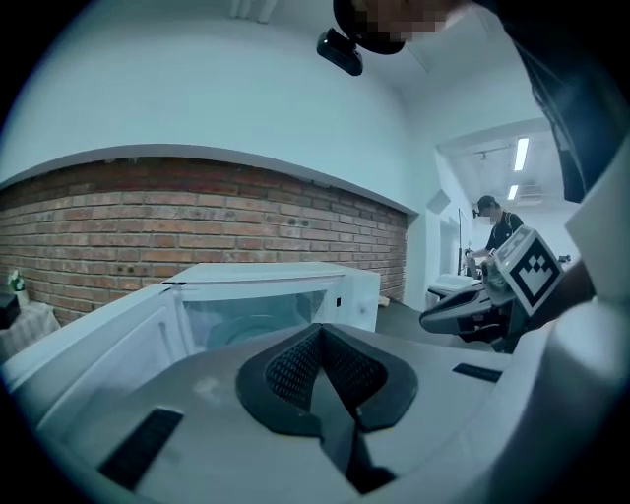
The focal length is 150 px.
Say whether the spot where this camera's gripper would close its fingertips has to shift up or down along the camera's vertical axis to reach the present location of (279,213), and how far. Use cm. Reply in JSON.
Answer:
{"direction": "up", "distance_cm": 23.5}

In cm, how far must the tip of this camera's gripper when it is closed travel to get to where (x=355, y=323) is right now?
26.5

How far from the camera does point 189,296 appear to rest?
186mm

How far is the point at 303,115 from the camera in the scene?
570 millimetres

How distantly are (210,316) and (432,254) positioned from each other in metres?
1.645

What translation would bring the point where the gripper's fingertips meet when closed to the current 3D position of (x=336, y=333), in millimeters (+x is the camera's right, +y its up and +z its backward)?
(3, 3, 25)

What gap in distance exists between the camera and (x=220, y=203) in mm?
541

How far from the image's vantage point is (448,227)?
1.647 m

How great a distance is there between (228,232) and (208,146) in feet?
1.128

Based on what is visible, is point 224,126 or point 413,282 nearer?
point 224,126

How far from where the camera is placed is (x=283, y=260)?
0.695 meters

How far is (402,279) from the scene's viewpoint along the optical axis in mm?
1252

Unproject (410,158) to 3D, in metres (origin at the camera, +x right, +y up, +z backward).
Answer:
(0.868, 0.865, -1.122)

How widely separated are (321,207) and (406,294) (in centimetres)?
114.4

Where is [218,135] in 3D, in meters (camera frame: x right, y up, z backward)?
(-0.364, 0.426, -0.401)

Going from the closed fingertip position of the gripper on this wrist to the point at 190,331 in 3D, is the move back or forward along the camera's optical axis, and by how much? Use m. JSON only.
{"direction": "forward", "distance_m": 0.087}

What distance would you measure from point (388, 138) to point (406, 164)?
0.281 meters

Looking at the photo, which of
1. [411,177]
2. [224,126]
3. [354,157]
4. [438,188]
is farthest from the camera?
[411,177]

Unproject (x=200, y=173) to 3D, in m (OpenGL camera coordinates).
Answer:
(-0.488, 0.325, -0.483)

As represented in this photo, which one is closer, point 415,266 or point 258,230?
point 258,230

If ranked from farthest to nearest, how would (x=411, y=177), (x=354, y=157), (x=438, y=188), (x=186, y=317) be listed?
(x=411, y=177), (x=438, y=188), (x=354, y=157), (x=186, y=317)

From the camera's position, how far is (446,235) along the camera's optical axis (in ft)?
5.243

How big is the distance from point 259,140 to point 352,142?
0.534 m

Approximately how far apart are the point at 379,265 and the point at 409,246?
456 mm

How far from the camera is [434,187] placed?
1029 mm

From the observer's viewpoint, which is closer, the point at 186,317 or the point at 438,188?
the point at 186,317

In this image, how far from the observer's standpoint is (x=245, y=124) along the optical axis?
446mm
